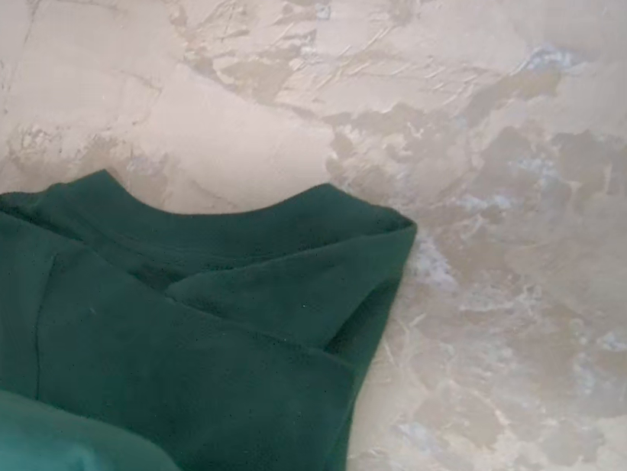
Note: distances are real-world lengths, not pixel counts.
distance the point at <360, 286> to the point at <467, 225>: 5 cm
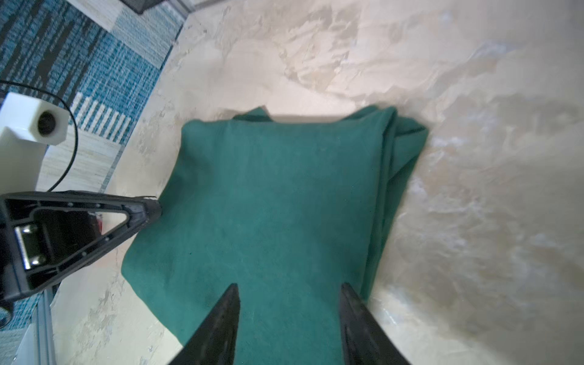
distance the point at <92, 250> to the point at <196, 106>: 26 cm
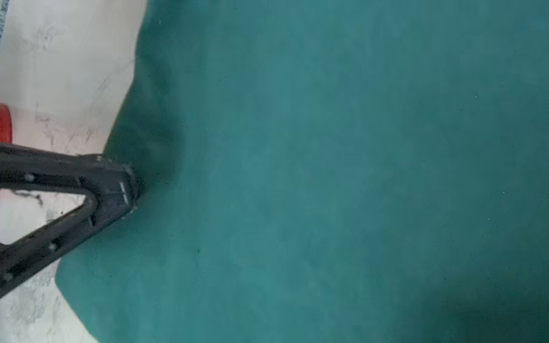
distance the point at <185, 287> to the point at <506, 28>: 16 cm
